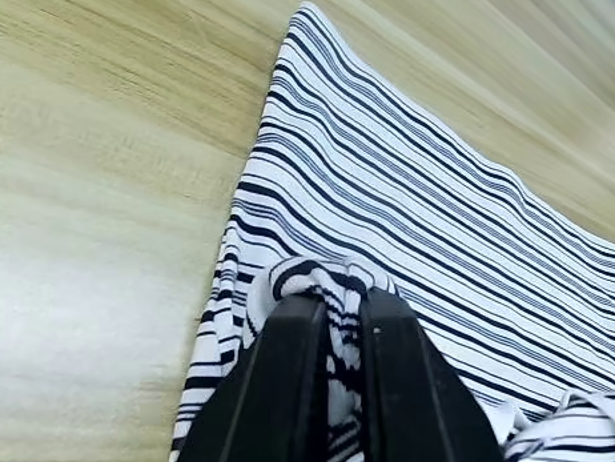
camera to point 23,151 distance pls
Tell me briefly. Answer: Roughly 13.8 cm from the viewpoint.
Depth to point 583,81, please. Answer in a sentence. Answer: The depth is 45.0 cm.
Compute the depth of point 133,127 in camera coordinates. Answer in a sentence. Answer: I'd estimate 16.0 cm.
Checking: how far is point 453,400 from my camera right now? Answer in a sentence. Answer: The depth is 5.8 cm.
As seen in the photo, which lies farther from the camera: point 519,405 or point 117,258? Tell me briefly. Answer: Probably point 519,405.
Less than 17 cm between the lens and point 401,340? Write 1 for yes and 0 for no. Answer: 1
